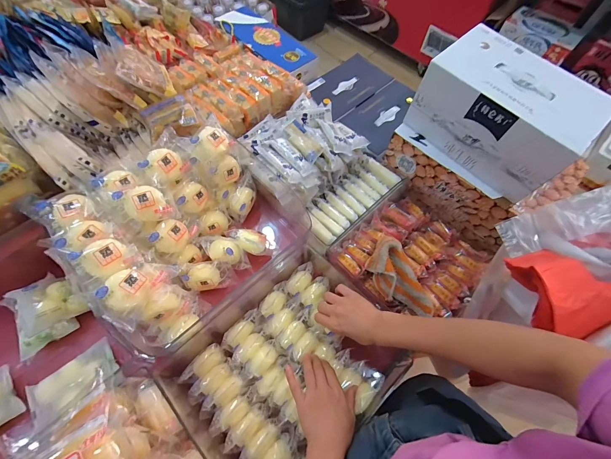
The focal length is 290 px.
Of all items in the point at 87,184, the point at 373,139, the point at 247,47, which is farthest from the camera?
the point at 247,47

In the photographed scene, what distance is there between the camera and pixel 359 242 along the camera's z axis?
1.921 feet

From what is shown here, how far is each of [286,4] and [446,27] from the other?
1.129 metres

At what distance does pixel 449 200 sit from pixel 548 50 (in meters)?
1.455

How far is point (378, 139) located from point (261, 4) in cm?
78.4

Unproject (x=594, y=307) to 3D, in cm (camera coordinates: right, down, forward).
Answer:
(36.0, 9.7, 36.5)

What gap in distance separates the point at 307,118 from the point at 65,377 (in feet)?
2.190

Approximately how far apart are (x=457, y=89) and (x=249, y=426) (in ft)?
2.221

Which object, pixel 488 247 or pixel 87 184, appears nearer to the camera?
pixel 87 184

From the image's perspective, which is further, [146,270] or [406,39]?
[406,39]

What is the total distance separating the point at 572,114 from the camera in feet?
1.558

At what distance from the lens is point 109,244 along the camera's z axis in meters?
0.424

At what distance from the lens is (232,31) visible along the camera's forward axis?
925 millimetres

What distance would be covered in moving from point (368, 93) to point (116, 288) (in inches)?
31.86

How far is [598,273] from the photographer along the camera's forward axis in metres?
0.422

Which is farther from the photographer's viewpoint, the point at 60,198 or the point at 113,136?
the point at 113,136

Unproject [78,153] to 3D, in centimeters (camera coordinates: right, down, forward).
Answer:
(-36.9, -12.4, 47.7)

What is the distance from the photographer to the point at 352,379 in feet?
1.733

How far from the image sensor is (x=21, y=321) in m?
0.486

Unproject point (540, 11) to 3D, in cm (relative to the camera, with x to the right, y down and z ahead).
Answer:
(122.7, -113.9, 153.3)

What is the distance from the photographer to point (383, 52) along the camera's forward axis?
7.125ft

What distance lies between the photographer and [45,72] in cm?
55.4

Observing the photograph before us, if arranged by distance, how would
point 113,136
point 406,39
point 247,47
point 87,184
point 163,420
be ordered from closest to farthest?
point 163,420 → point 87,184 → point 113,136 → point 247,47 → point 406,39
